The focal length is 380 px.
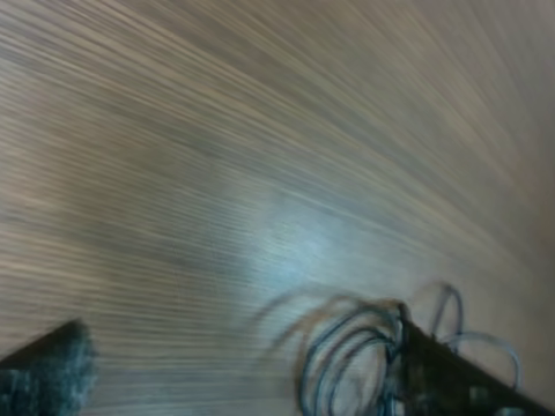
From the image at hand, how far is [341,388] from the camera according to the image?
0.271m

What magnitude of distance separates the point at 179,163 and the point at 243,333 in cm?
10.0

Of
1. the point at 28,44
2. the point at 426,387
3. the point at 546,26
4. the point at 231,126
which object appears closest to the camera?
the point at 426,387

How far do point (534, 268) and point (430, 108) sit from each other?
33.5cm

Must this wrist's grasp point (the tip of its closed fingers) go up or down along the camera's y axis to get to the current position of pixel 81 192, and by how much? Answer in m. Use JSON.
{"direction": "up", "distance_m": 0.040}

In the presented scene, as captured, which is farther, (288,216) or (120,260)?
(288,216)

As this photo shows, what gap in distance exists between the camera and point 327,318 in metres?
0.247

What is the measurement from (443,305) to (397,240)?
0.364 feet

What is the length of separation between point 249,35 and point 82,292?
136mm

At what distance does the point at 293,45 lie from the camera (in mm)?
193

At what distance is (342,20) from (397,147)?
0.094m

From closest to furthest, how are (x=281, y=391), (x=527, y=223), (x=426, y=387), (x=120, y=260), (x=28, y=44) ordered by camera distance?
(x=426, y=387)
(x=28, y=44)
(x=120, y=260)
(x=281, y=391)
(x=527, y=223)

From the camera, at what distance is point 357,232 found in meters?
0.252

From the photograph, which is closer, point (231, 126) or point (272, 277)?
point (231, 126)

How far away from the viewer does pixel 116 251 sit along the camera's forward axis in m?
0.151

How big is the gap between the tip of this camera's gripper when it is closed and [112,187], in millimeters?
88

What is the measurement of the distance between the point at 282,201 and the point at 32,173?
0.393 feet

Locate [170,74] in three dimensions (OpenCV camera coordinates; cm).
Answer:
(-4.5, -5.6, 15.4)

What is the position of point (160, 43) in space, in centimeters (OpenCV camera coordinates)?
(-4.8, -6.7, 14.9)

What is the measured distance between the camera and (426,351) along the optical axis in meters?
0.084

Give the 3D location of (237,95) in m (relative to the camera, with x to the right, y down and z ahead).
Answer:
(-0.019, -0.053, 0.177)

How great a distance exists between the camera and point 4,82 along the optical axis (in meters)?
0.118

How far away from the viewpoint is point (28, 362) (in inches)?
2.61

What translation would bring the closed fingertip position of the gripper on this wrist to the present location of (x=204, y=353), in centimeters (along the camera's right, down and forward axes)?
(-2.9, 4.0, 9.3)

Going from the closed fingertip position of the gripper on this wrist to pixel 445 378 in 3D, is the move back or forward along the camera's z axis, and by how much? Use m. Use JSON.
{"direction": "back", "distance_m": 0.018}

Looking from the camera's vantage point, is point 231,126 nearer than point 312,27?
Yes

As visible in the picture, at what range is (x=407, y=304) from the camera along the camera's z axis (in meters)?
0.310
